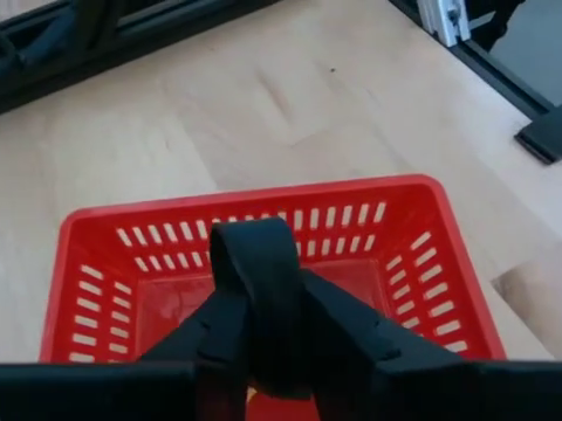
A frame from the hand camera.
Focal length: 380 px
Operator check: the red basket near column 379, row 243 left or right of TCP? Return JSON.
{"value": "right"}
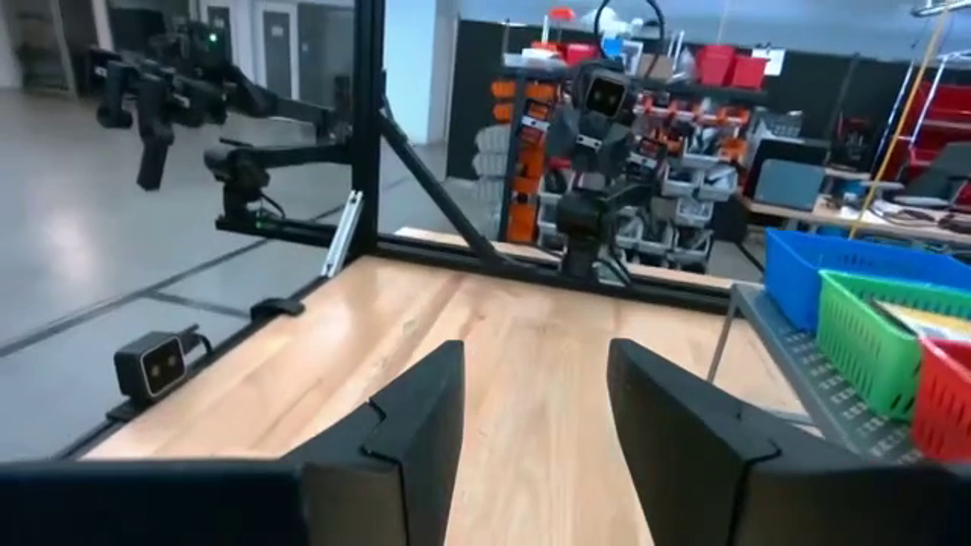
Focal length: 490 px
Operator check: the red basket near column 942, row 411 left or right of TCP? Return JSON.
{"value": "right"}
